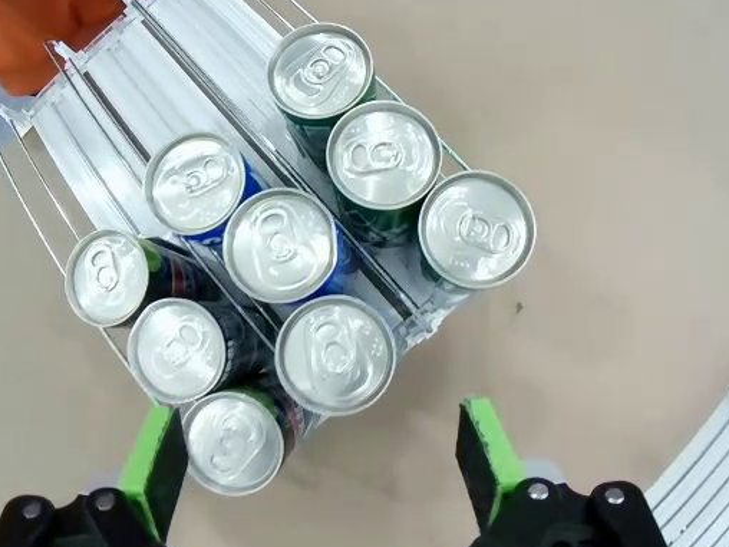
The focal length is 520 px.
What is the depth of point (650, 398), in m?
0.324
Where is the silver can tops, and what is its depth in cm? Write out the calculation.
Pixel: (277, 243)
Edge pixels: (280, 188), (280, 303)
Apparent size = 303 - 188 = 115 px
Physical size ≈ 5.1 cm
Depth = focal length · physical size / apparent size = 520 · 5.1 / 115 = 23.1 cm
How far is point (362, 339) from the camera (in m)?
0.217
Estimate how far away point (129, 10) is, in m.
0.413
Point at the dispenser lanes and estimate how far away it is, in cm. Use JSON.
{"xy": [170, 40], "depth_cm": 40.2}
